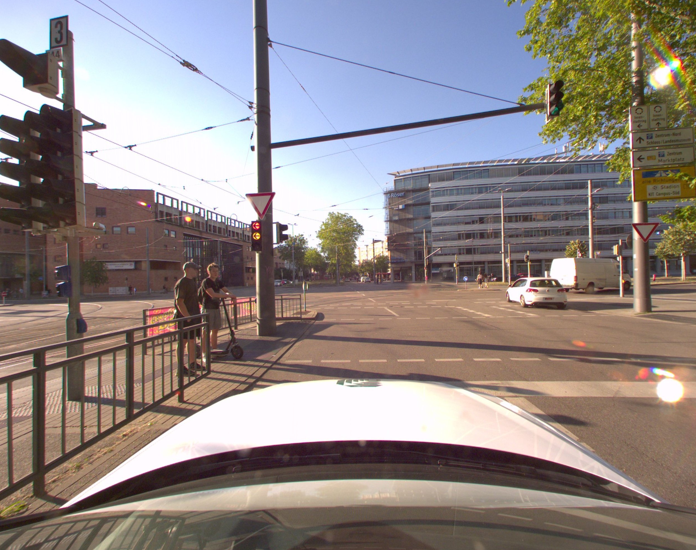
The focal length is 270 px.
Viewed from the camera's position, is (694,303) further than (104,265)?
No

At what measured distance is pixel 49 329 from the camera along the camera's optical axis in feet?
35.4

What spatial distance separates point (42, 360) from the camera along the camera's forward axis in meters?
6.16

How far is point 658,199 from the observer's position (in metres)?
9.70

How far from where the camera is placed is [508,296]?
15.4 m

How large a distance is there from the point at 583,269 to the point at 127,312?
29801 millimetres

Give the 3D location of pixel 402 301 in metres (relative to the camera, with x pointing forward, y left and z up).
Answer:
(16.86, -3.43, -1.64)

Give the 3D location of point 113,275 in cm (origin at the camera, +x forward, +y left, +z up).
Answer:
(5344, 4520, -18)

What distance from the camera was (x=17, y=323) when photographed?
510 inches

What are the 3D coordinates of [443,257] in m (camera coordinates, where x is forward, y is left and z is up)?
(59.03, -21.09, 3.78)

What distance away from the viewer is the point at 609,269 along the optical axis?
1953cm

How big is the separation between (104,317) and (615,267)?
3317 centimetres

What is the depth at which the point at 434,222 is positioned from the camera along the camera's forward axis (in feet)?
196

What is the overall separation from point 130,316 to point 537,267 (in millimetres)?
67944

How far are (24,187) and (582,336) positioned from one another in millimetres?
10690

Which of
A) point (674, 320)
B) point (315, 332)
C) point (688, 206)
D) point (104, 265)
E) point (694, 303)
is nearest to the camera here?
point (315, 332)

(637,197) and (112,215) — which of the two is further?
(112,215)

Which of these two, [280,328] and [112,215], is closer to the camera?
[280,328]

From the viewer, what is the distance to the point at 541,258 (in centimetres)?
5720

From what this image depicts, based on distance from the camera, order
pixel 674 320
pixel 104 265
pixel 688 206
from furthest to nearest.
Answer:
pixel 104 265 → pixel 688 206 → pixel 674 320

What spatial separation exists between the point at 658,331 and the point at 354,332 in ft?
26.4

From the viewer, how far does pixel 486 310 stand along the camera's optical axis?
38.6ft

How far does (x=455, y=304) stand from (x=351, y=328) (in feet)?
27.2
